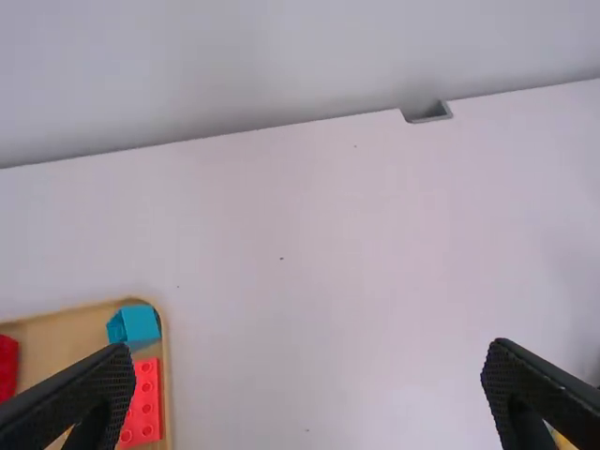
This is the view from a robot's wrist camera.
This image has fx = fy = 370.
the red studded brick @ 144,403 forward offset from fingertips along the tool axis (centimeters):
13
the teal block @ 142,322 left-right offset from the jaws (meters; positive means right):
-0.15
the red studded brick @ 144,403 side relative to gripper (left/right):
left
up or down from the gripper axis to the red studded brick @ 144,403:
down
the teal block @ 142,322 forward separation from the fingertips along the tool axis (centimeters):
18
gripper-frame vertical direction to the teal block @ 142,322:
down
